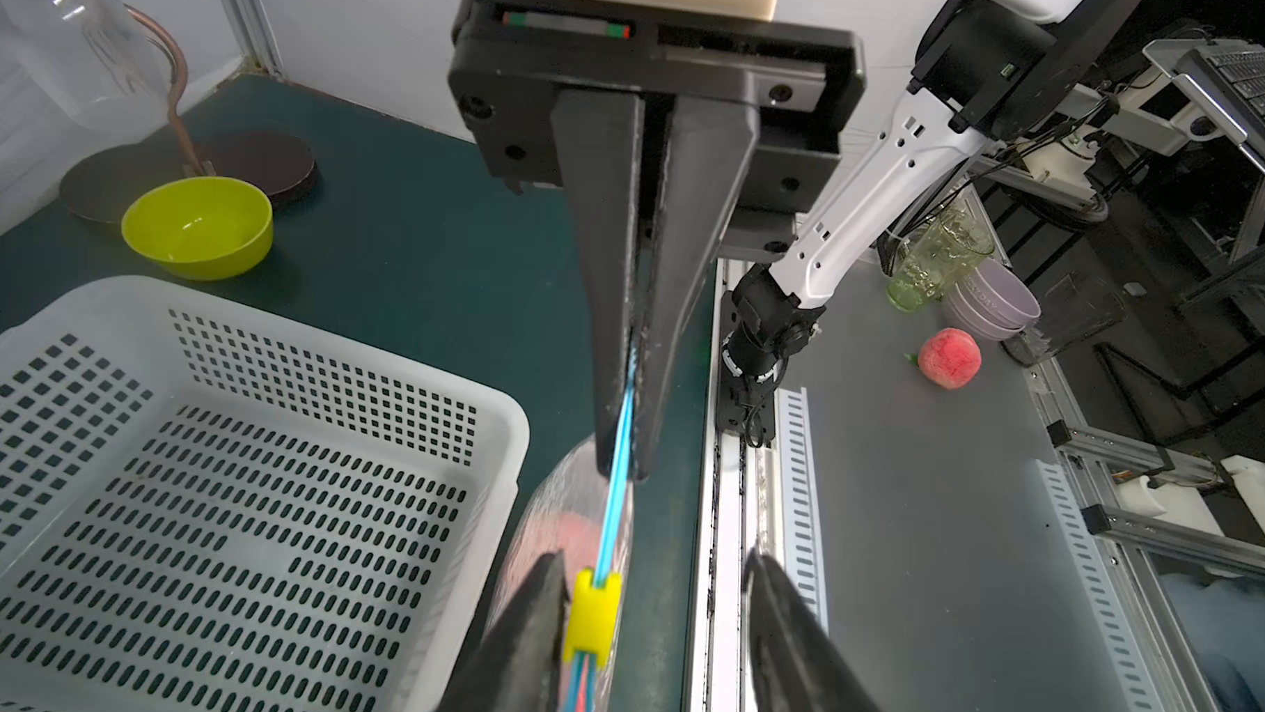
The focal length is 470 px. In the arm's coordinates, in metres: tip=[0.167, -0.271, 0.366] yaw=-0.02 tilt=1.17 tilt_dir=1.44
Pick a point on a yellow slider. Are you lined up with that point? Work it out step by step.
Yellow slider: at (594, 610)
Where the gripper would land, going straight down: (549, 689)
Offset right in the image ≈ -0.014 m (measured parallel to the ground, though from here the point appears right of the landing spot)
Offset up in the image ≈ -0.005 m (measured parallel to the ground, though from here the point appears above the landing spot)
Image right, in the arm's axes = (cos(yaw), sin(yaw)) = (cos(-0.02), sin(-0.02)) = (1.000, -0.020)
Image up, in the arm's axes = (-sin(yaw), cos(yaw)) = (0.020, 1.000)
Move = offset right · image right + offset up · image up = -0.014 · (1.000, -0.020) + (-0.005) · (0.020, 1.000) = (-0.014, -0.005) m
Goal = tip + move = (0.167, -0.271) + (-0.014, -0.005) = (0.153, -0.276) m
Length of the move = √((-0.014)² + (-0.005)²) = 0.015 m
Lined up (within 0.02 m)? 0.015 < 0.02, so yes
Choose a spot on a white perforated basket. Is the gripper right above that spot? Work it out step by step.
White perforated basket: at (476, 412)
Where the gripper would land, going straight down: (549, 689)
Offset right in the image ≈ -0.088 m
Offset up in the image ≈ 0.166 m
Image right, in the arm's axes = (cos(yaw), sin(yaw)) = (cos(-0.02), sin(-0.02)) = (1.000, -0.020)
Image up, in the arm's axes = (-sin(yaw), cos(yaw)) = (0.020, 1.000)
Move = offset right · image right + offset up · image up = -0.088 · (1.000, -0.020) + 0.166 · (0.020, 1.000) = (-0.085, 0.168) m
Goal = tip + move = (0.167, -0.271) + (-0.085, 0.168) = (0.082, -0.103) m
Length of the move = √((-0.085)² + 0.168²) = 0.188 m
Lined up (within 0.02 m)? 0.188 ≥ 0.02, so no
